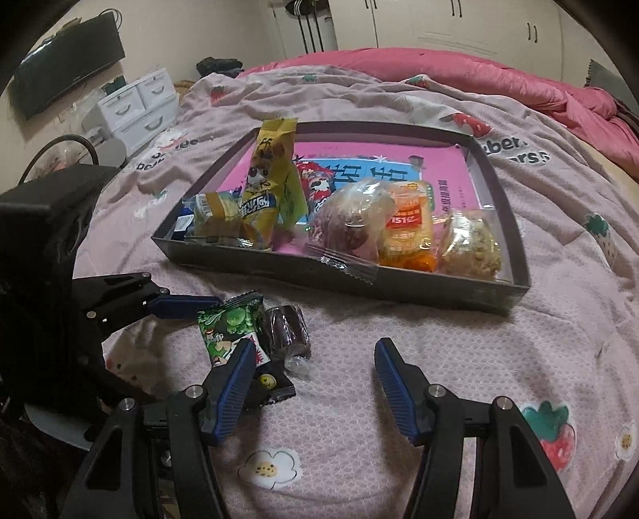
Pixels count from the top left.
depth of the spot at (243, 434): 11.7 centimeters
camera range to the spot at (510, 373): 10.6 centimeters
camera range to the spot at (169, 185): 31.4 centimeters
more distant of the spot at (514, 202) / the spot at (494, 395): the spot at (514, 202)
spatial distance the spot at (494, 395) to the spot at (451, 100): 46.5 centimeters
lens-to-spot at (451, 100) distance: 30.7 centimeters
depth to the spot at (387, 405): 11.7 centimeters
